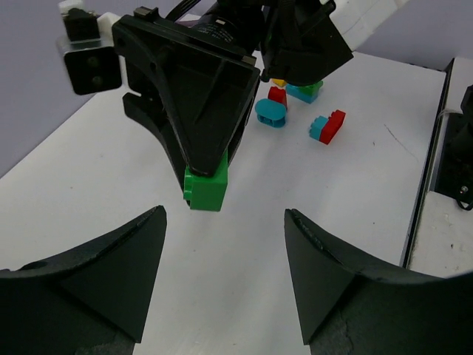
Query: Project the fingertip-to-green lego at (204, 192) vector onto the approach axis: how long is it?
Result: approx. 1.8 centimetres
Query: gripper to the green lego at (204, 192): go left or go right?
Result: left
